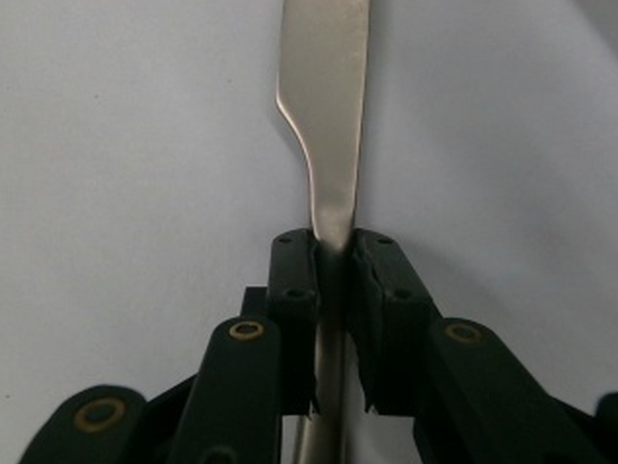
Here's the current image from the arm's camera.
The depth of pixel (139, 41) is 10.4 cm.
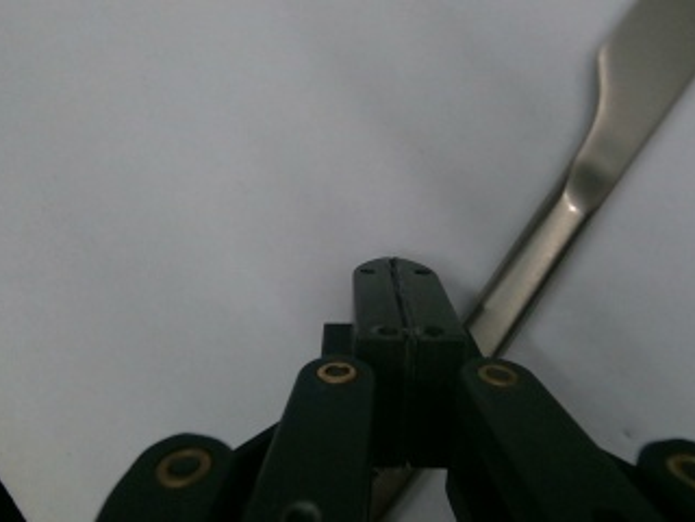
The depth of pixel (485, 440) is 5.8 cm.
